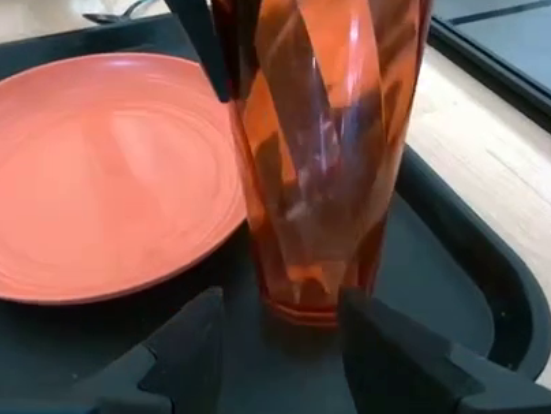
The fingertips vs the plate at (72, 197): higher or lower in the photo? lower
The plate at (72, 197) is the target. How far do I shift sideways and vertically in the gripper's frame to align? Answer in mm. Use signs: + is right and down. [-126, 31]
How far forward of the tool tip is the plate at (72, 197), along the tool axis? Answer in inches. 7.9
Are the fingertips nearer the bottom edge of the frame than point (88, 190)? yes
